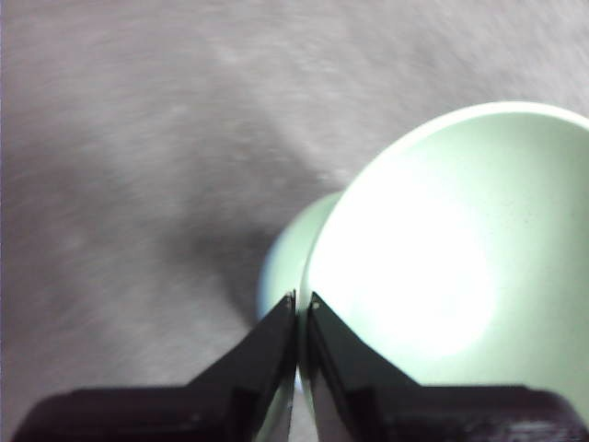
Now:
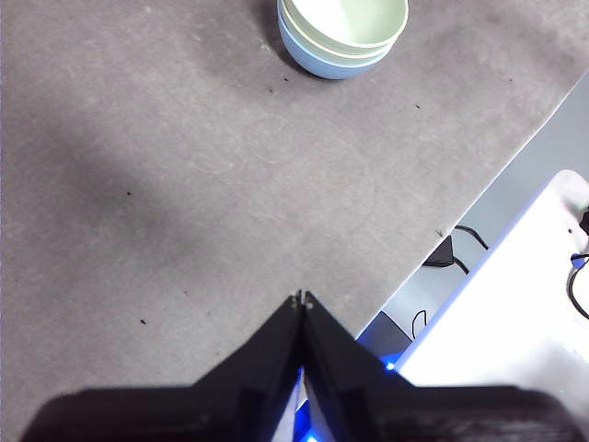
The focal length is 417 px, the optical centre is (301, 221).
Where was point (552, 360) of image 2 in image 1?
out of view
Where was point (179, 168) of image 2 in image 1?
[194, 361]
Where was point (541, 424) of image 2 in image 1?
on the gripper
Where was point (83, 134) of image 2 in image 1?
[54, 299]
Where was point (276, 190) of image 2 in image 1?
hidden
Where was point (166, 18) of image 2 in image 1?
[201, 125]
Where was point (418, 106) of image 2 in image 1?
hidden
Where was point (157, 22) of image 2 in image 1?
[189, 129]
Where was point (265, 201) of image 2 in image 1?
hidden
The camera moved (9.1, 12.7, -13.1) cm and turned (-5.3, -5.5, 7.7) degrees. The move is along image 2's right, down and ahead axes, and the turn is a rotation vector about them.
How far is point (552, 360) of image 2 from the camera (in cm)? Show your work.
Same point in image 1: out of view, so can't triangulate
Estimated depth ≈ 44.8 cm
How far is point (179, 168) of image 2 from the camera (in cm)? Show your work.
Same point in image 1: (194, 361)
Lens distortion: small
Without the rotation = (194, 361) rotated by (5.3, 5.5, -7.7) degrees = (254, 327)
Parallax in y = 327 - 168 = 159 px
Pixels from centre = 327 - 221 = 106 px
Depth = (focal length · move down - pixels from centre · move ahead) / parallax = (417 · 12.7 - 106 · (-13.1)) / 159 = (5295.9 - (-1388.6)) / 159 = 6684.5 / 159 = 42.0 cm
